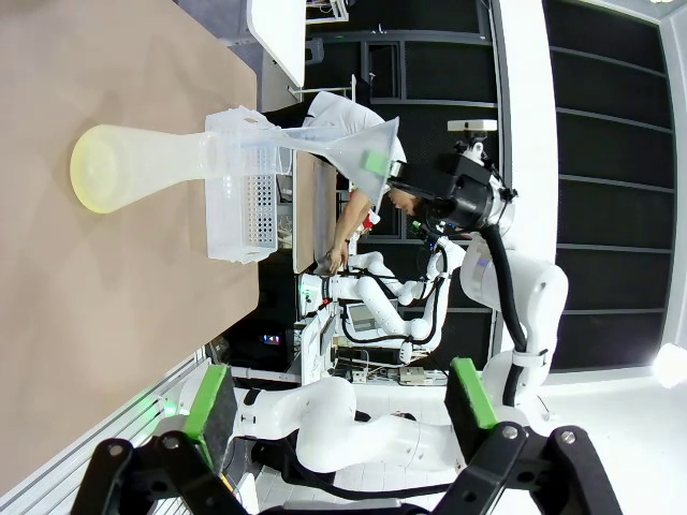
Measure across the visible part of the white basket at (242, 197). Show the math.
Physical size ≈ 28.1 cm
Edges: (242, 107), (242, 262)
Size in the image = 262 − 107 = 155 px
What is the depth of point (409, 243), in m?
4.511
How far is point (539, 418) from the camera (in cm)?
391.5
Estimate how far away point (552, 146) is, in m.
4.012
